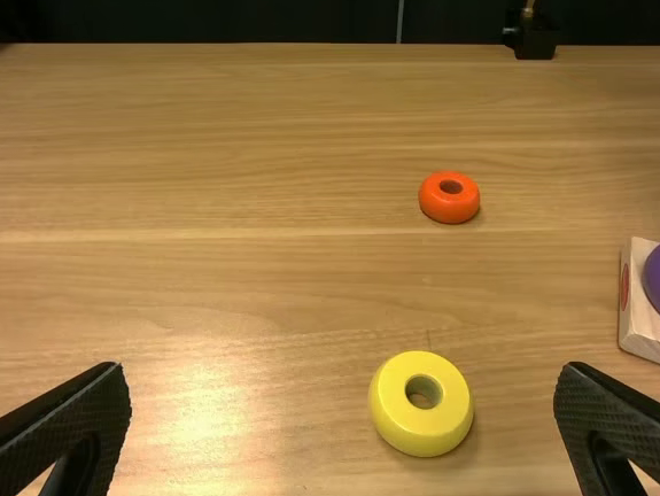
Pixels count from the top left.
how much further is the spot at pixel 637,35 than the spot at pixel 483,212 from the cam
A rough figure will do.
263 millimetres.

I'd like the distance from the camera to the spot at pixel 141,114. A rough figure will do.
429 millimetres.

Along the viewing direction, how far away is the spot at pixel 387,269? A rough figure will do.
288 millimetres.

